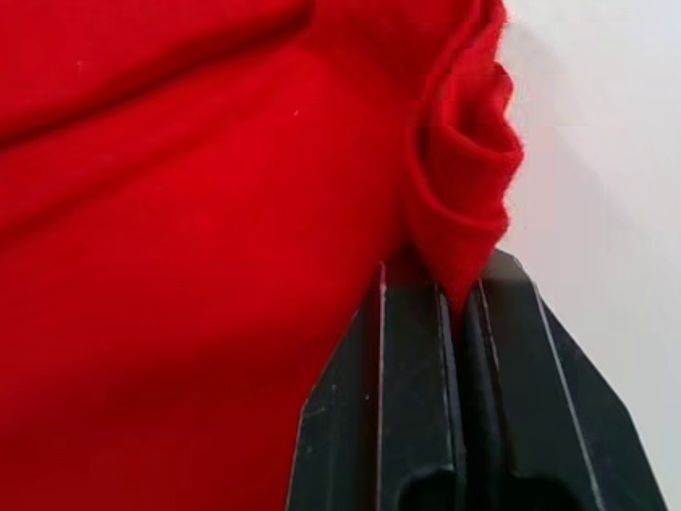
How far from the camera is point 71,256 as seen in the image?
10.8 centimetres

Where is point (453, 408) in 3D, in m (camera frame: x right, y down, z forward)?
(0.011, 0.015, 0.061)

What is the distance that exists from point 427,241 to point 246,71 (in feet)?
0.206

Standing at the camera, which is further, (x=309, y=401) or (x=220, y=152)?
(x=220, y=152)

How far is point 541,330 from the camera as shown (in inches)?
2.58

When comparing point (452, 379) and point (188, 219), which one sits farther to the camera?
point (188, 219)

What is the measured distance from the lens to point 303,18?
0.120 metres

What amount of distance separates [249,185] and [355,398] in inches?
2.20

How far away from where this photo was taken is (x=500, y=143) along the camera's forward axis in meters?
0.077

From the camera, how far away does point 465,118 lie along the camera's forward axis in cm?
8.2

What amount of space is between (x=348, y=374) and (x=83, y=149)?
0.244 ft

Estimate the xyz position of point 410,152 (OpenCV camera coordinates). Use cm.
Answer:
(0.9, -1.3, 8.1)

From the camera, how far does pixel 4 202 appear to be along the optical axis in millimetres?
112

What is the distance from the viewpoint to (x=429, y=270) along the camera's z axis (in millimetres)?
72

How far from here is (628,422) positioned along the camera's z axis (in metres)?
0.060

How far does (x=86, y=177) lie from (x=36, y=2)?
0.144 ft

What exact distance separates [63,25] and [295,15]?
46 millimetres

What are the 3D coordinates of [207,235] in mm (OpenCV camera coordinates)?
(-21, -3, 106)

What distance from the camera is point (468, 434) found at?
64 mm

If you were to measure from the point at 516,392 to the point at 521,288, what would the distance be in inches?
0.49
